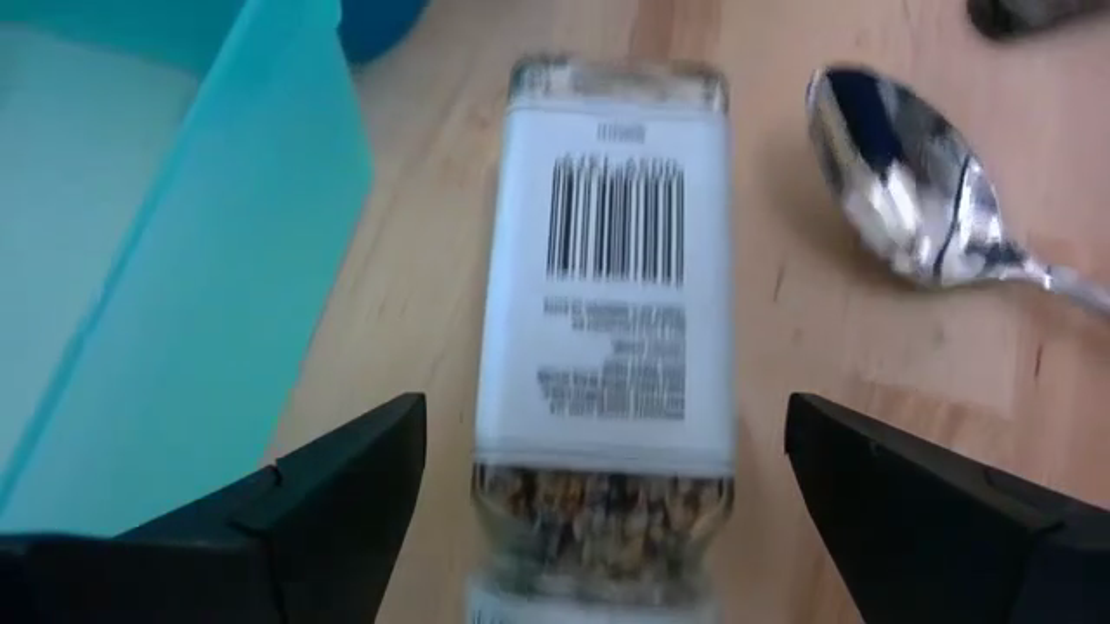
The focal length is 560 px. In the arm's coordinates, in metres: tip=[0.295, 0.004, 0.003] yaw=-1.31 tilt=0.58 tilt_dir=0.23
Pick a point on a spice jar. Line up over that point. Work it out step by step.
Spice jar: at (604, 297)
Going straight down, the gripper lands at: (611, 415)
Gap right in the image ≈ -0.003 m
Gap up in the image ≈ 0.016 m
Image right, in the arm's axes = (cos(yaw), sin(yaw)) = (cos(-1.31), sin(-1.31)) = (0.258, -0.966)
Image up, in the arm's axes = (-sin(yaw), cos(yaw)) = (0.966, 0.258)
Move = gap right × image right + gap up × image up = -0.003 × (0.258, -0.966) + 0.016 × (0.966, 0.258) = (0.015, 0.007) m
Goal = tip + move = (0.295, 0.004) + (0.015, 0.007) = (0.310, 0.011) m
Length of the move = √(0.015² + 0.007²) = 0.017 m
Lined up before moving (within 0.02 m)? 0.017 < 0.02, so yes
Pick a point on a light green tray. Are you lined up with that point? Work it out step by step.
Light green tray: at (156, 297)
Going straight down, the gripper lands at: (611, 415)
Gap right in the image ≈ -0.066 m
Gap up in the image ≈ 0.013 m
Image right, in the arm's axes = (cos(yaw), sin(yaw)) = (cos(-1.31), sin(-1.31)) = (0.258, -0.966)
Image up, in the arm's axes = (-sin(yaw), cos(yaw)) = (0.966, 0.258)
Move = gap right × image right + gap up × image up = -0.066 × (0.258, -0.966) + 0.013 × (0.966, 0.258) = (-0.004, 0.067) m
Goal = tip + move = (0.295, 0.004) + (-0.004, 0.067) = (0.291, 0.071) m
Length of the move = √((-0.004)² + 0.067²) = 0.067 m
Lined up (within 0.02 m)? 0.067 ≥ 0.02, so no
